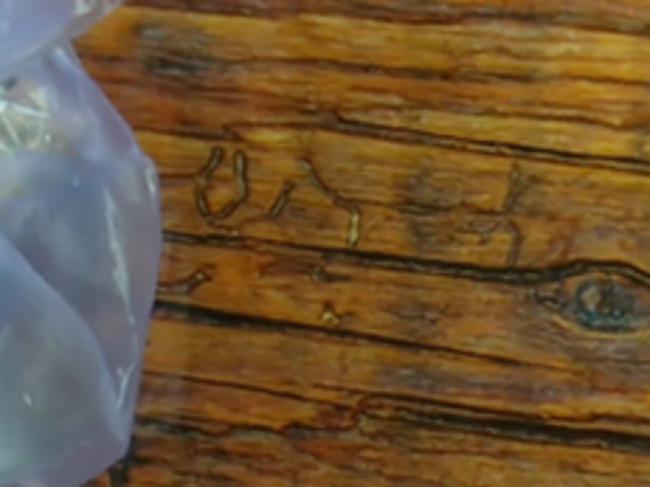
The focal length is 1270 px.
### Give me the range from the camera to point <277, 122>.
45.3 centimeters

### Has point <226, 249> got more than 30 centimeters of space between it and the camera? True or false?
true

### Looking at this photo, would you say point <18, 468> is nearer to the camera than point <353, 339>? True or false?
true

